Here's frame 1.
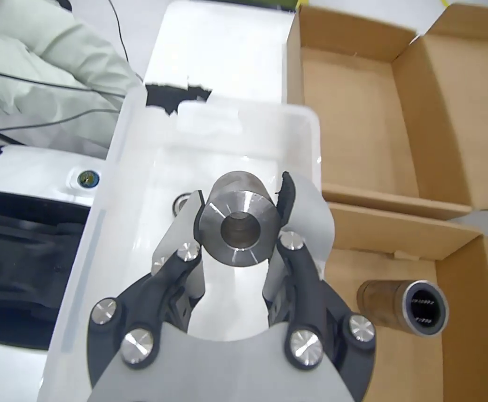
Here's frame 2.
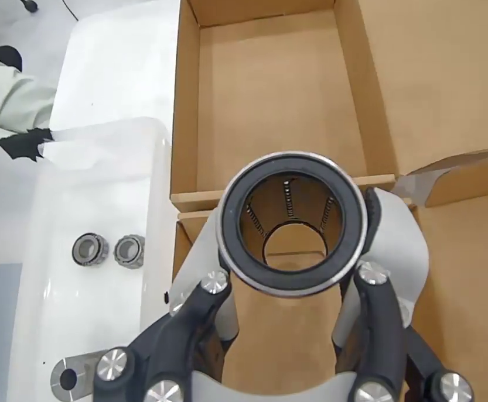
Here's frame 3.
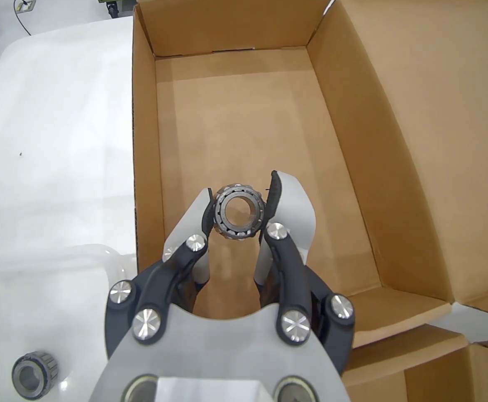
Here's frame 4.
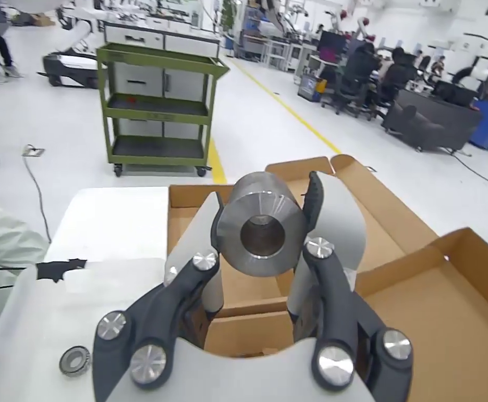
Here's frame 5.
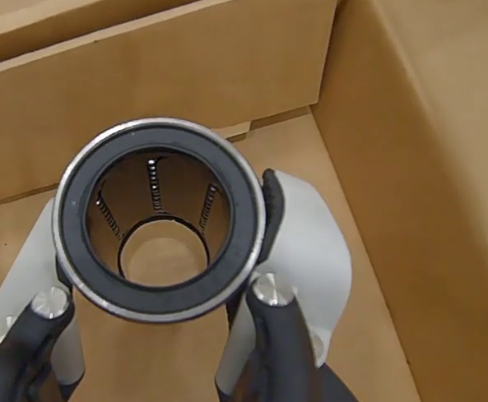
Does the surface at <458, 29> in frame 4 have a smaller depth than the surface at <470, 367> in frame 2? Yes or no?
no

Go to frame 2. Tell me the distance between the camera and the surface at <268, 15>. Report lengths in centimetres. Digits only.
40.7

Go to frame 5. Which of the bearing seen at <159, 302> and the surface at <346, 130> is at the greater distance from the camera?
surface at <346, 130>

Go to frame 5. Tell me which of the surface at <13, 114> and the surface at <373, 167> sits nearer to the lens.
surface at <13, 114>

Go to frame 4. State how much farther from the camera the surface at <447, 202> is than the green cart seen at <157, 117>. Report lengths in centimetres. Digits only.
59.0

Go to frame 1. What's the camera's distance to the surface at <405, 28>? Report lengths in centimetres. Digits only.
34.5

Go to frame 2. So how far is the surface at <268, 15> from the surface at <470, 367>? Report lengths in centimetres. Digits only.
47.1

